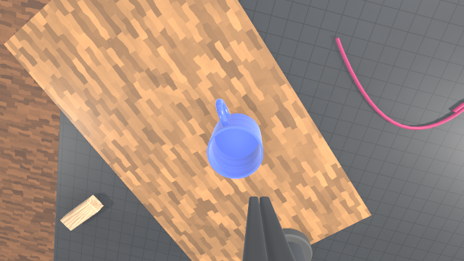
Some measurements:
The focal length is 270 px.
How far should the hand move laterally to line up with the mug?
left by 1.7 cm
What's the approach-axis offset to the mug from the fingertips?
30.5 cm
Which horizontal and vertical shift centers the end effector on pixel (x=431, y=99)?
right by 29.1 cm, up by 1.6 cm
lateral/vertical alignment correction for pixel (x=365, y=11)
right by 17.3 cm, up by 14.4 cm
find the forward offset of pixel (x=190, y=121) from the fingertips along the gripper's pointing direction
31.0 cm
